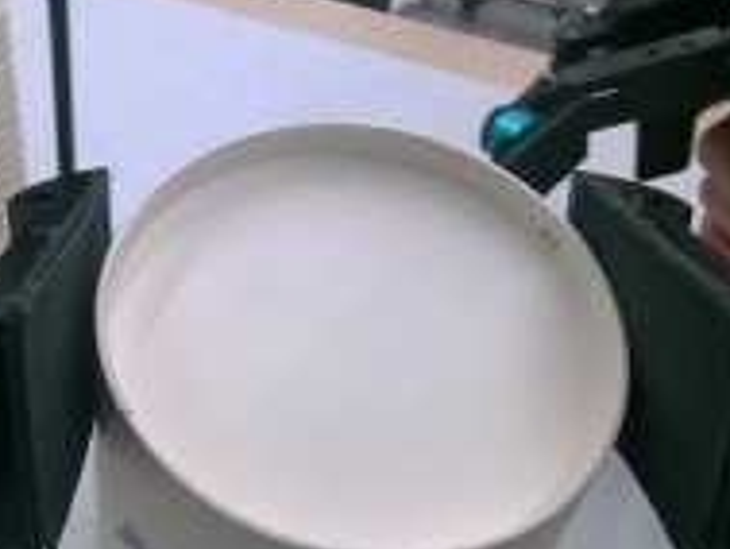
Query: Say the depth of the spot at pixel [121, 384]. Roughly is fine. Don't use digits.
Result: Three inches
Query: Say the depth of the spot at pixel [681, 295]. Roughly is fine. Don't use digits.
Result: Three inches
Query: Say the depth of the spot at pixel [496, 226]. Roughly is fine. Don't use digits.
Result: Four inches
